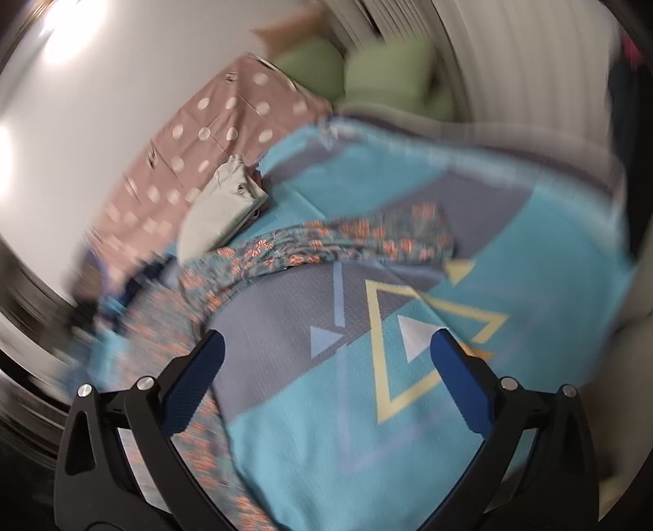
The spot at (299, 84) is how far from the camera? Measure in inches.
About 40in.
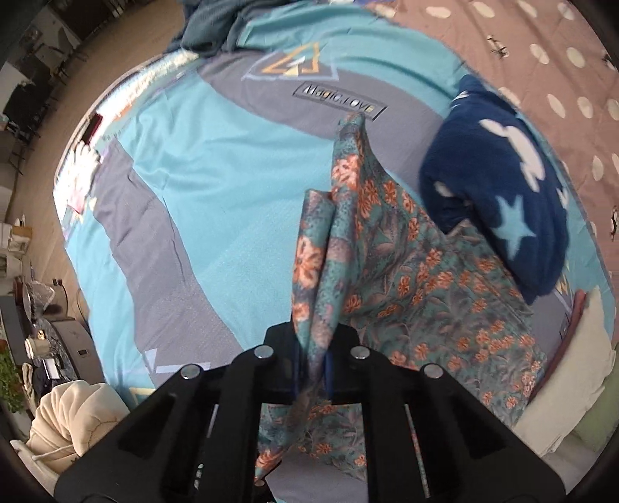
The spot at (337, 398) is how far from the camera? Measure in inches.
About 3in.
